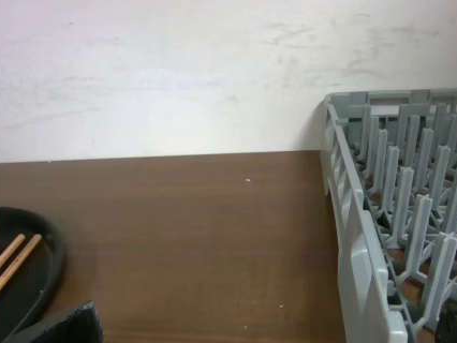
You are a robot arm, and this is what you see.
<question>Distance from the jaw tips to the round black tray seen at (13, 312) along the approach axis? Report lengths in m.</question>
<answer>0.172</answer>
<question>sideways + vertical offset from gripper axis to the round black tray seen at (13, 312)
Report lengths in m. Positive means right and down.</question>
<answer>-0.235, 0.165</answer>
